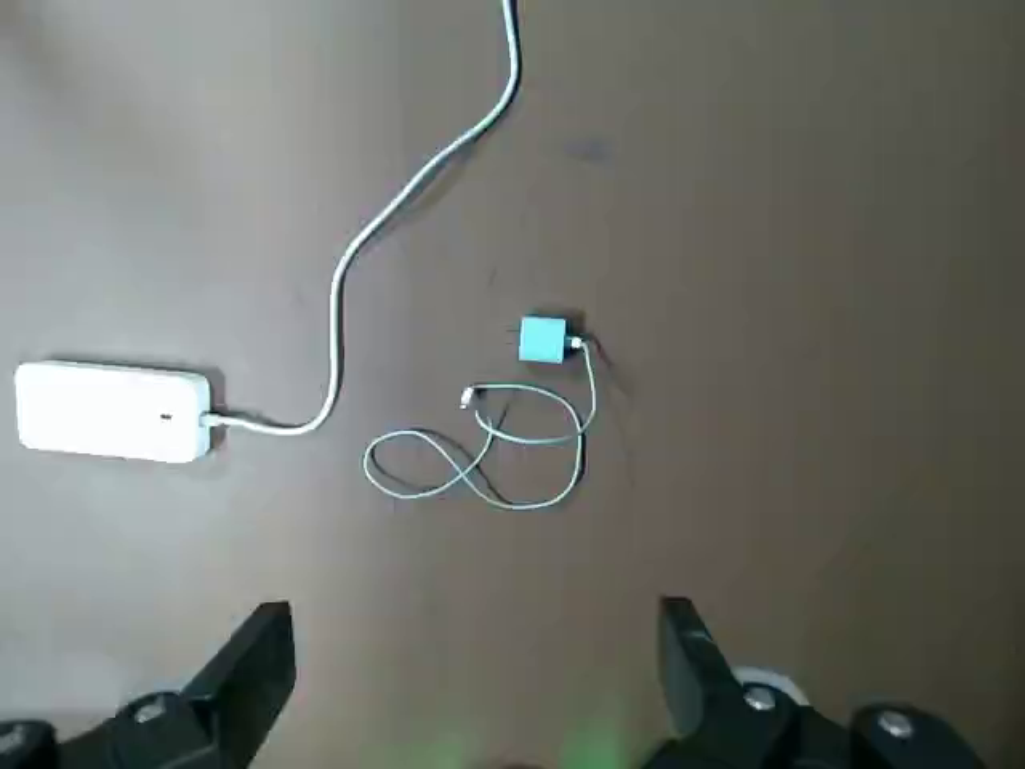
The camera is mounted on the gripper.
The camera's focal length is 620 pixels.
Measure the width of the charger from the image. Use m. About 0.049 m.
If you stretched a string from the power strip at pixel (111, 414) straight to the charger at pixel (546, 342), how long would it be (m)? About 0.438 m.
